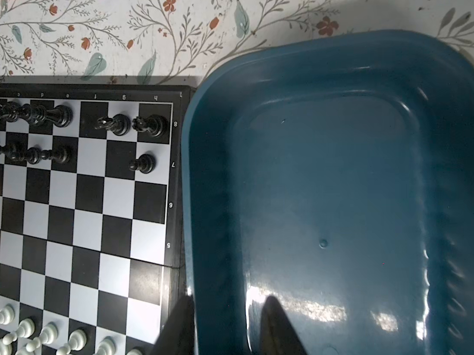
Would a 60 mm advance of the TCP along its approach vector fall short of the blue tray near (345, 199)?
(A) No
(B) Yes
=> B
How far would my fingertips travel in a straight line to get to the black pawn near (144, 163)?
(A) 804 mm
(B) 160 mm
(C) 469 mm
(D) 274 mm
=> B
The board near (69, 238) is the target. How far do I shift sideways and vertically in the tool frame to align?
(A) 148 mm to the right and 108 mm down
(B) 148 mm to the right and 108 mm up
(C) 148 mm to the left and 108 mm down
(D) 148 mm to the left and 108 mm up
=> C
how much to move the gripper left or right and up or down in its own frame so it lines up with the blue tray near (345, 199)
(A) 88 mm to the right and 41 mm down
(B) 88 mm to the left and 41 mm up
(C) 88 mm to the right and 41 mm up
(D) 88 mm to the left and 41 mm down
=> A
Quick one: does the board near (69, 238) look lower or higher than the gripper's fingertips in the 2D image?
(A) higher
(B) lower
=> A
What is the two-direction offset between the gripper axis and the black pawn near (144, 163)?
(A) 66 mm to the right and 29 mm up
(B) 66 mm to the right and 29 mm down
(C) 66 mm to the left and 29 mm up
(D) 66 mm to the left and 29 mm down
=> D
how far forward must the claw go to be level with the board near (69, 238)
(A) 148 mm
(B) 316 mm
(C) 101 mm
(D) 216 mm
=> A
